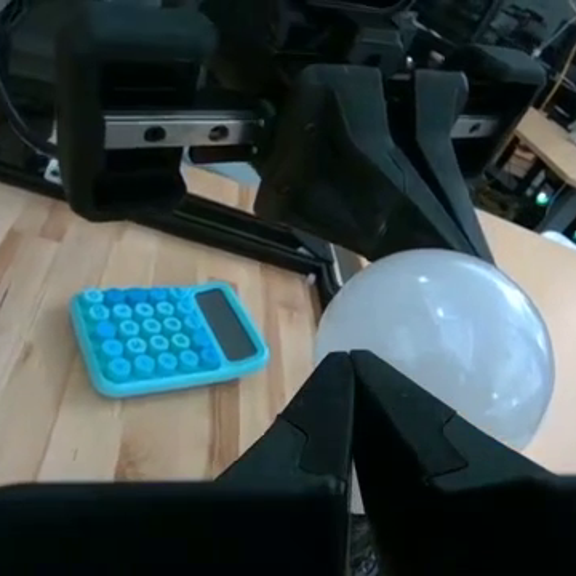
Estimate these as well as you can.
the blue calculator longest dimension - 161 mm.
